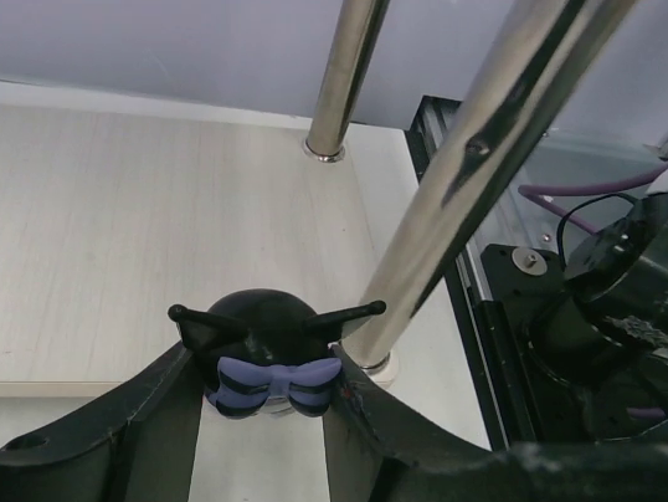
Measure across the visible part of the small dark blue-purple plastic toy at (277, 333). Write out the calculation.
Actual size ≈ 3.0 cm
Edges: (276, 291), (280, 401)
Size in the image = √((280 − 276)² + (401 − 291)²) = 110 px
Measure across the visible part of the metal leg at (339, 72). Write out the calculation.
Actual size ≈ 2.1 cm
Edges: (327, 69), (361, 79)
Size in the image = √((361 − 327)² + (79 − 69)²) = 35 px
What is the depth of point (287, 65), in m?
0.490
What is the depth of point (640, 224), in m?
0.246
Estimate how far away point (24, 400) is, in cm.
27.4
